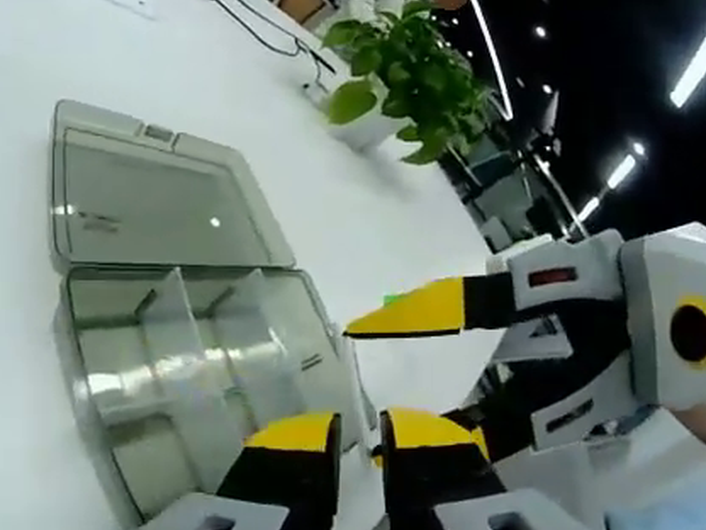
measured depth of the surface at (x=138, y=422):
5.4 inches.
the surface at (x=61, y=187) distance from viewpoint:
5.1 inches.
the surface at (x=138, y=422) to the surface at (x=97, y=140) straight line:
6.3 inches.
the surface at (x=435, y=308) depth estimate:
5.2 inches.
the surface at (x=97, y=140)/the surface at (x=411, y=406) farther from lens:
The surface at (x=411, y=406).
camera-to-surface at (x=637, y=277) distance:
4.6 inches.
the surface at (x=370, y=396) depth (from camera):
12.0 inches.
